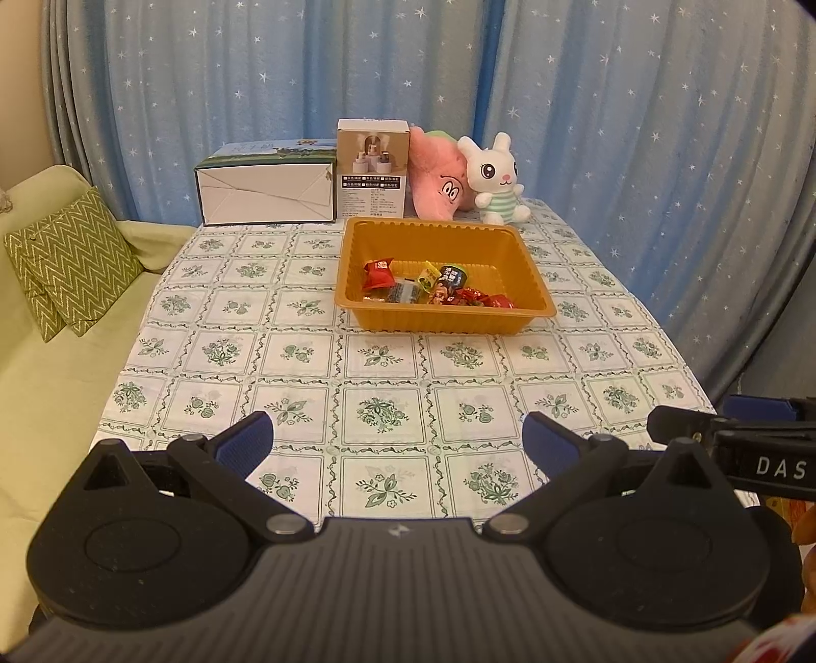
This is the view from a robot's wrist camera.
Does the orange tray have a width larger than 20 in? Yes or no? No.
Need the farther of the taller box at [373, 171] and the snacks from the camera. taller box
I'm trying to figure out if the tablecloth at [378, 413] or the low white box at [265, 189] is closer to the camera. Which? tablecloth
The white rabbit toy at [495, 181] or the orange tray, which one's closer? orange tray
